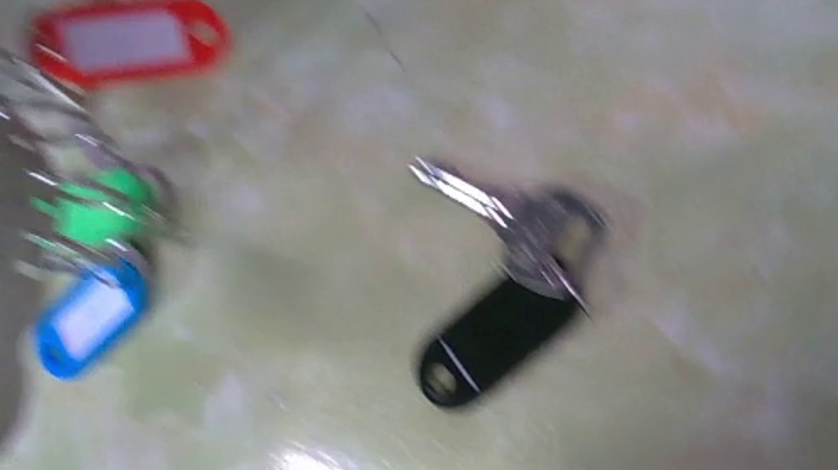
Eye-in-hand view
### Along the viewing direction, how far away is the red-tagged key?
Somewhere near 188 mm.

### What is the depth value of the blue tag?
199 mm, roughly.

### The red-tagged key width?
The red-tagged key: about 22 mm.

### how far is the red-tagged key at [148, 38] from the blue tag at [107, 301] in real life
Looks like 78 mm.

